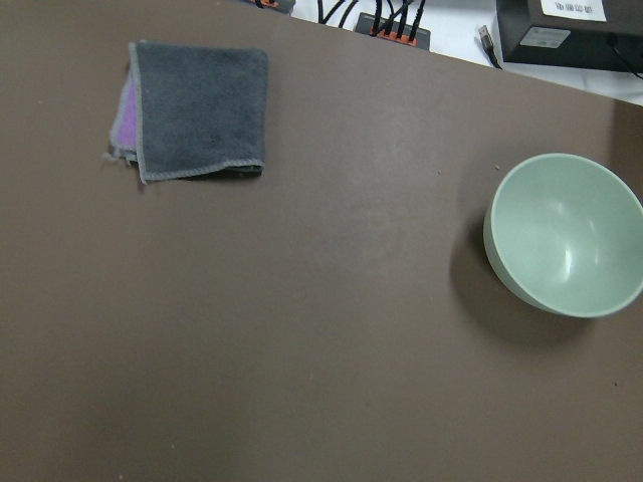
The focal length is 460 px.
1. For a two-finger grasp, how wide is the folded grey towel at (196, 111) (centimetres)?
12.8
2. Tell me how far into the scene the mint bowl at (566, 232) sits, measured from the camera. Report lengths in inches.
15.9
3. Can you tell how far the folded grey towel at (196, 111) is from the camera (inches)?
16.1
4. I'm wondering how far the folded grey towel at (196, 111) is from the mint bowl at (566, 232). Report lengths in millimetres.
340
